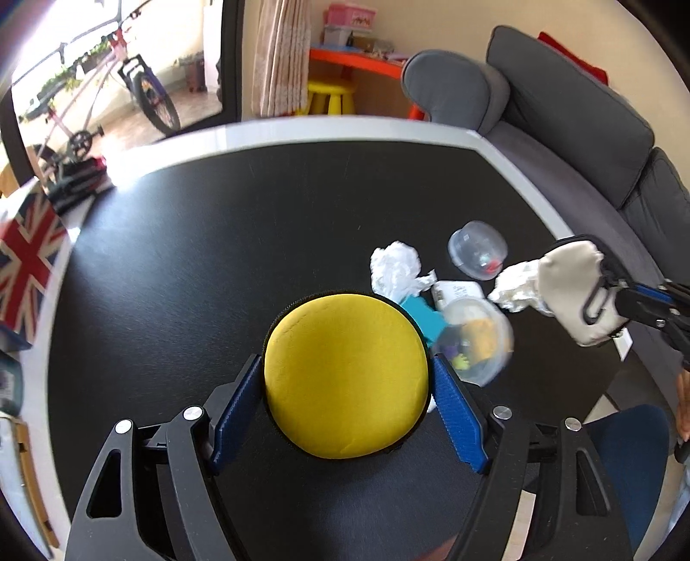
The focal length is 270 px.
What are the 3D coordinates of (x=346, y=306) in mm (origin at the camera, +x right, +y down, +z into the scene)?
(-1, 6, 109)

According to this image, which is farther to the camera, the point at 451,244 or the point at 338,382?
the point at 451,244

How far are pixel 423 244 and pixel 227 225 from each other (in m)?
0.183

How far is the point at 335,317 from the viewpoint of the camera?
0.107 meters

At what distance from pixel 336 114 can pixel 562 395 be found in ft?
4.476

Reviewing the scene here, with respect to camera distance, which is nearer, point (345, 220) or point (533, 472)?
point (533, 472)

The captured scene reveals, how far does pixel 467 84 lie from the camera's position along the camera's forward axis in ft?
1.330

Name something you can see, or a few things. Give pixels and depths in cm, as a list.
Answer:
- crumpled white tissue [396, 267]: 17.2 cm
- white packet [456, 291]: 20.5 cm
- teal block [425, 316]: 16.1 cm
- black table [216, 259]: 19.8 cm
- round yellow case [345, 376]: 9.9 cm

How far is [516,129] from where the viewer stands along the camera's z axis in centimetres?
69.8

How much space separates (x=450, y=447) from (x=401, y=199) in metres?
0.240

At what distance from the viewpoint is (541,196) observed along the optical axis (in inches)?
14.58

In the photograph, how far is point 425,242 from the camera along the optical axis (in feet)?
0.793

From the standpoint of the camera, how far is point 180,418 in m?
0.064

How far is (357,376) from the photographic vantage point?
0.325ft

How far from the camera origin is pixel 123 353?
0.142m

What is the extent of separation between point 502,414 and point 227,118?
156.1cm

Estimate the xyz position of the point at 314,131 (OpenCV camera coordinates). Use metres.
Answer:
(-0.048, -0.235, 0.335)

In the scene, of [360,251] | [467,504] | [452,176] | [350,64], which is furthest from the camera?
[350,64]
